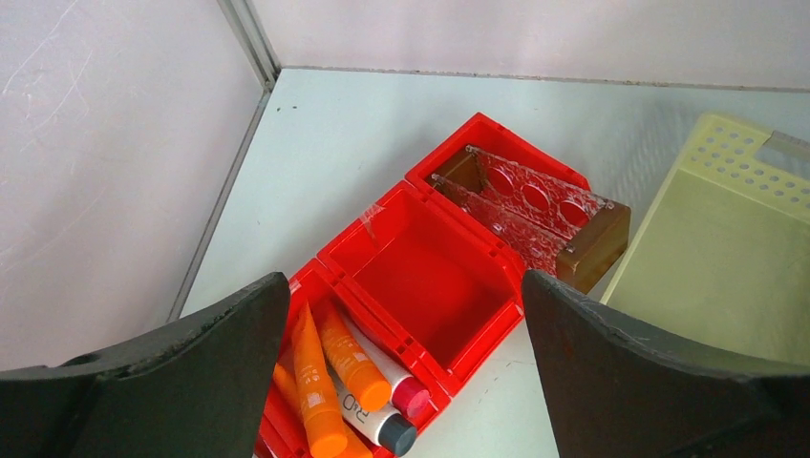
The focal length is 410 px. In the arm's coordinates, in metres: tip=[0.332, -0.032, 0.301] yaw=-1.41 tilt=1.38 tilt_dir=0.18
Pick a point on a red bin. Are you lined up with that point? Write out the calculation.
Red bin: pixel (429, 287)
Where the gripper would land if lowered straight down: (432, 383)
Offset right in the picture ≈ -0.002 m
Offset up in the picture ≈ 0.108 m
Picture right, in the arm's axes = (cos(yaw), sin(yaw)) = (cos(-1.41), sin(-1.41)) = (0.160, -0.987)
Picture up, in the arm's axes = (-sin(yaw), cos(yaw)) = (0.987, 0.160)
Move = offset right * picture right + offset up * picture up = -0.002 * (0.160, -0.987) + 0.108 * (0.987, 0.160) = (0.106, 0.019) m
Target = tip + move = (0.332, -0.032) + (0.106, 0.019) = (0.438, -0.013) m
Length of the move = sqrt(0.106^2 + 0.019^2) = 0.108 m
Lined up (within 0.02 m)? 0.108 >= 0.02, so no
